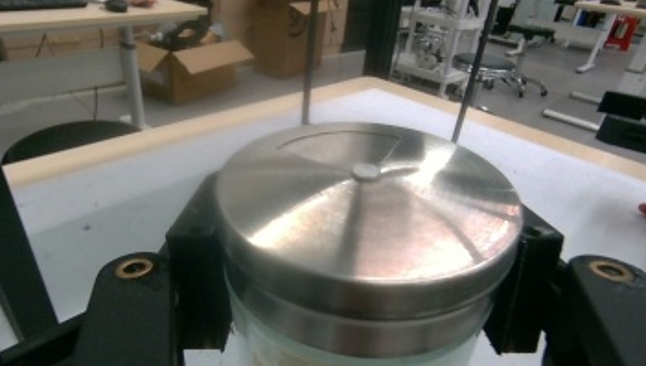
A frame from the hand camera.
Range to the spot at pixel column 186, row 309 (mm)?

From where the picture was taken, the spot at pixel column 186, row 309 is about 78 mm away.

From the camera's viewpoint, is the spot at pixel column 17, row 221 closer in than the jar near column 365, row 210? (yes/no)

No

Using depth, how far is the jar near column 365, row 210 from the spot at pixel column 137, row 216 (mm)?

The spot at pixel column 137, row 216 lies at a distance from the jar near column 365, row 210 of about 298 mm.

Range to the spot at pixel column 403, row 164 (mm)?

Looking through the camera, the spot at pixel column 403, row 164 is about 91 mm away.

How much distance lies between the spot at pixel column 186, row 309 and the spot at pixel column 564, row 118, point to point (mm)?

The segment joining the spot at pixel column 186, row 309 and the spot at pixel column 564, row 118 has a length of 3106 mm.

